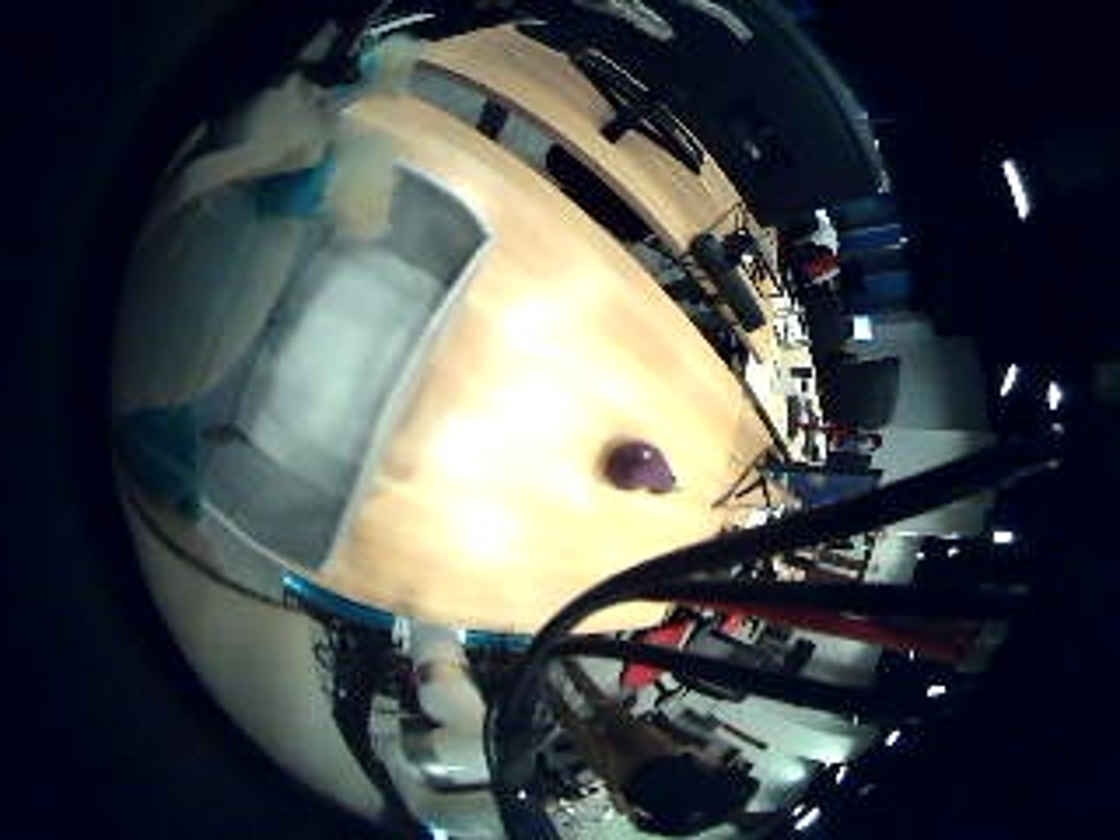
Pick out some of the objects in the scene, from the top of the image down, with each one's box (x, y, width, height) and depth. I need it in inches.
black office chair: [546, 144, 105, 98]; 26.6 in
purple onion: [606, 441, 70, 53]; 16.3 in

